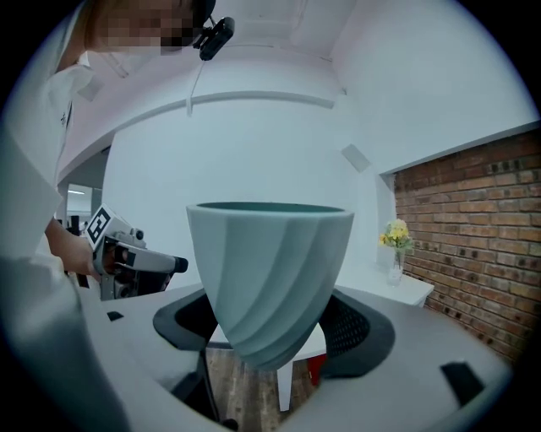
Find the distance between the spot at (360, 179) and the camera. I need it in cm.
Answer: about 88.3 cm
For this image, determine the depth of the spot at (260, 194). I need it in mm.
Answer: about 835 mm
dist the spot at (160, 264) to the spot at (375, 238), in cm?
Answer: about 110.2 cm
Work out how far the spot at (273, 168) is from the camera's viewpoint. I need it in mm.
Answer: about 844 mm
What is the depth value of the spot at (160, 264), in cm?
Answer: about 13.4 cm
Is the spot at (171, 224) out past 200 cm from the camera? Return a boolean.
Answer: false
